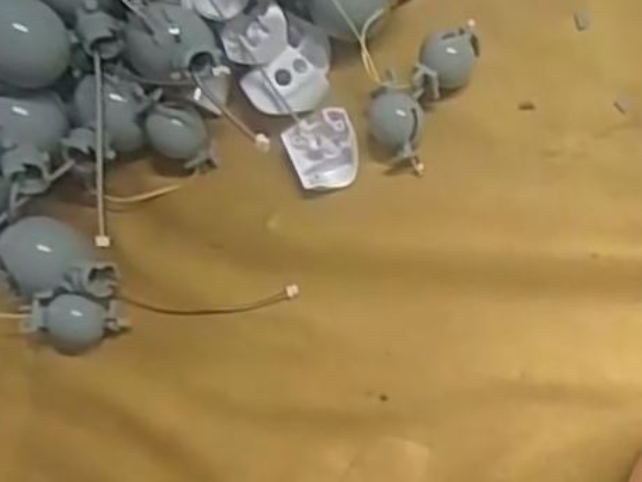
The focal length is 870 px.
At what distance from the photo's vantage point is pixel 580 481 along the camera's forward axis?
34.9cm

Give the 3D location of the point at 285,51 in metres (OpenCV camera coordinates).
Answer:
(-0.012, -0.086, 0.434)

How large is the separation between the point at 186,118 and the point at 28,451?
17.5cm

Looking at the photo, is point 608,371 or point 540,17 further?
point 540,17

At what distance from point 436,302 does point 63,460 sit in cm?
19.4

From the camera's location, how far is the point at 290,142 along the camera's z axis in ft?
1.416

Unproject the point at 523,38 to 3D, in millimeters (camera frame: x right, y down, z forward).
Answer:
(96, -96, 415)

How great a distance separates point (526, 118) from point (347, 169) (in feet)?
0.285

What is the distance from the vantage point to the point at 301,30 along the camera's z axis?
1.466 ft

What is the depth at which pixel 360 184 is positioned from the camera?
0.423 metres

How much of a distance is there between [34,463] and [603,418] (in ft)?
0.893

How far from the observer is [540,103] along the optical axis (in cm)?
40.2

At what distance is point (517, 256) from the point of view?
0.383 m

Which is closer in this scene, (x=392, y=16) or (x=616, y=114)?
(x=616, y=114)

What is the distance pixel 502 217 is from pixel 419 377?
82mm

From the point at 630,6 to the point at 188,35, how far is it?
20.0 cm

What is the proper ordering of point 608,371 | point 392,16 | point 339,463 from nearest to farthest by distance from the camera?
point 608,371 → point 339,463 → point 392,16

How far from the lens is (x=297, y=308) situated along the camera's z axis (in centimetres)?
42.1

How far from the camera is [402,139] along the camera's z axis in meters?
0.411

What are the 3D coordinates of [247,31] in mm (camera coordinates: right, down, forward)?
(-28, -92, 426)

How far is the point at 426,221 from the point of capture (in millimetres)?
405

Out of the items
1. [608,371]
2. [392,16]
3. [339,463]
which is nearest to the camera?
[608,371]
